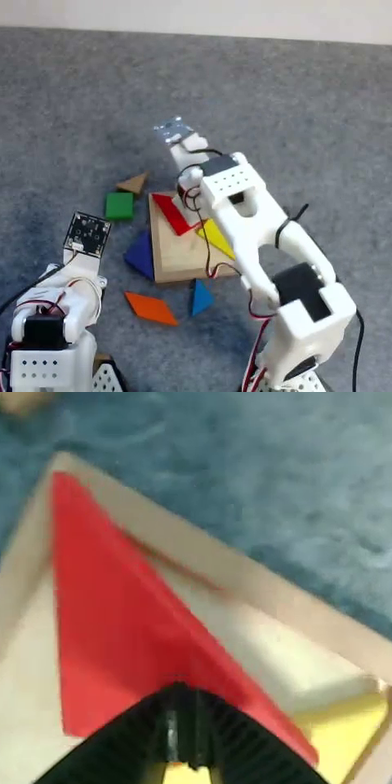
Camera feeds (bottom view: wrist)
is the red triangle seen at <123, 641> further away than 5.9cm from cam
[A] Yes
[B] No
A

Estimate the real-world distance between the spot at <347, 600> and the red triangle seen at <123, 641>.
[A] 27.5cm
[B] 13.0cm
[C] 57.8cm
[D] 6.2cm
D

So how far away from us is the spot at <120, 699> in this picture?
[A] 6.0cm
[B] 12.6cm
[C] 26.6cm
B

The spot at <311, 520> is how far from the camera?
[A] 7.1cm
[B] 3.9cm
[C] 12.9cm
C

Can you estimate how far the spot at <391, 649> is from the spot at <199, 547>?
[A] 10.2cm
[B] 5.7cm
B

